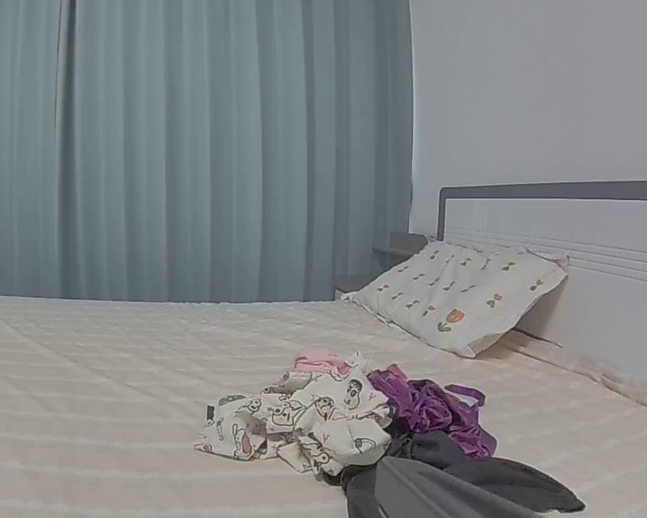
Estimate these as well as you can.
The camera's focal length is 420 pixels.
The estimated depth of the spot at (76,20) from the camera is 59 inches.
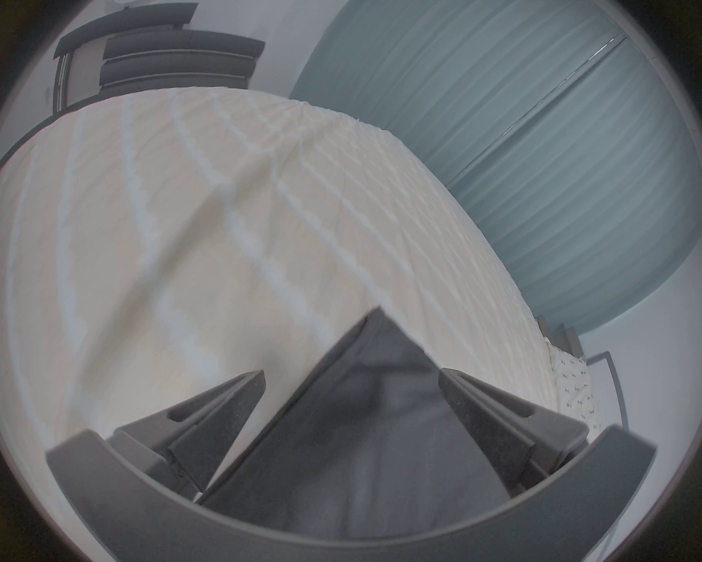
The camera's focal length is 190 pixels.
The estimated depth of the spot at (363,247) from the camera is 9 inches.
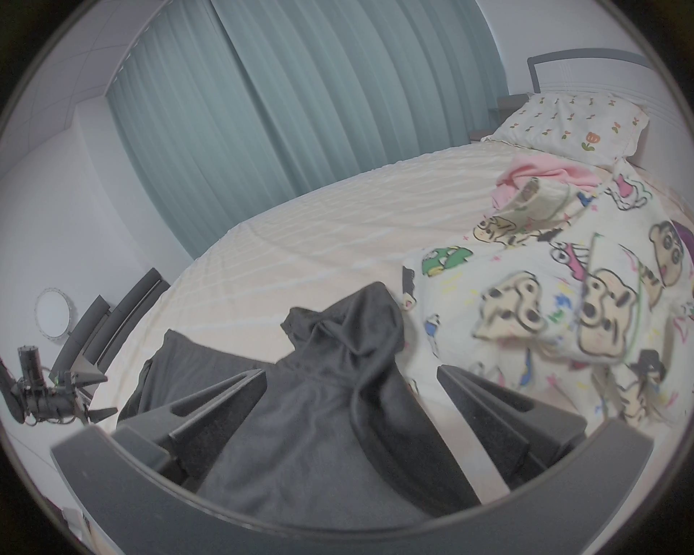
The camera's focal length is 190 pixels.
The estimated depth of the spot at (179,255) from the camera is 70 inches.
